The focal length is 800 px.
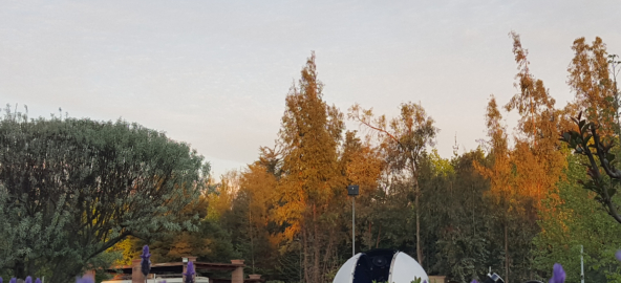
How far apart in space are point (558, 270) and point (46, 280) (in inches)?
937

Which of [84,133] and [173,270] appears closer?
[84,133]

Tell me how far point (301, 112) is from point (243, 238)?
12778 mm

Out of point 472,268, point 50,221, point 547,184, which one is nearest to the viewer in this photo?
point 50,221

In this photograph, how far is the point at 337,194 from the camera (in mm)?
33970

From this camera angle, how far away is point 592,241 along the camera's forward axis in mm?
17679

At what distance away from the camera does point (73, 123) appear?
25.7 meters

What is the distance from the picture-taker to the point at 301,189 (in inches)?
1272

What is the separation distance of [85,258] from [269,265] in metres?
18.1

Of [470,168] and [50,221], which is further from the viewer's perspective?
[470,168]

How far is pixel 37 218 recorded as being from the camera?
2292 cm

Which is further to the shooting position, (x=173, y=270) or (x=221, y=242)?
(x=221, y=242)

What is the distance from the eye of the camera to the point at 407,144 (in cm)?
3713

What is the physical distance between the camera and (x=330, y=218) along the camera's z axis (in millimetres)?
33623

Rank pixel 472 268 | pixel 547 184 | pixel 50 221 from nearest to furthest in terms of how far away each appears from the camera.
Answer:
pixel 50 221
pixel 547 184
pixel 472 268

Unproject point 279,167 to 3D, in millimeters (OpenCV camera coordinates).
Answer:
(-1390, 1260, 39462)

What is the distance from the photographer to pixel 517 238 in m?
32.8

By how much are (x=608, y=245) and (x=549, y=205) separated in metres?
6.54

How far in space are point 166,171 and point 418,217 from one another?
39.6 feet

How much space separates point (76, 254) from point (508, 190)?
15500 millimetres

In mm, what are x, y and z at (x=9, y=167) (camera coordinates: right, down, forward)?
(-8266, 737, 24088)

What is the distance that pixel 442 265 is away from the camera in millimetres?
35311

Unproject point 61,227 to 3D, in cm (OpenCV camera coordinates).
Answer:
(-663, 237, 2308)
